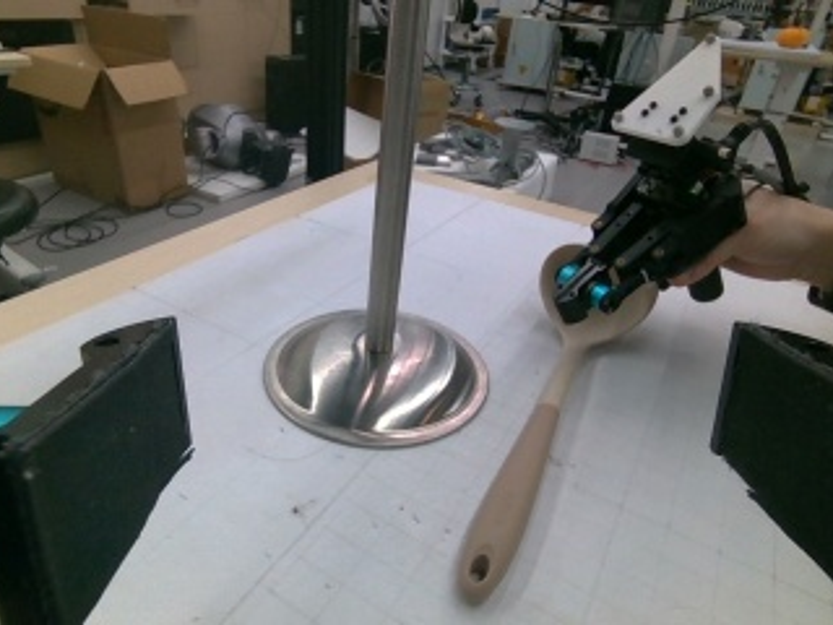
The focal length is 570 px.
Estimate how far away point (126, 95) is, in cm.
200.4
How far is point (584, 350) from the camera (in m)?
0.423
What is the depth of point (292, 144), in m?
2.824
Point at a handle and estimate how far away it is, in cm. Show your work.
Location: (495, 535)
Edge pixels: (487, 493), (528, 509)
Size in pixels = √((528 - 487)² + (509 - 493)²) = 44 px
Actual size ≈ 2.1 cm
Depth = focal length · actual size / size in pixels = 570 · 2.1 / 44 = 27.2 cm
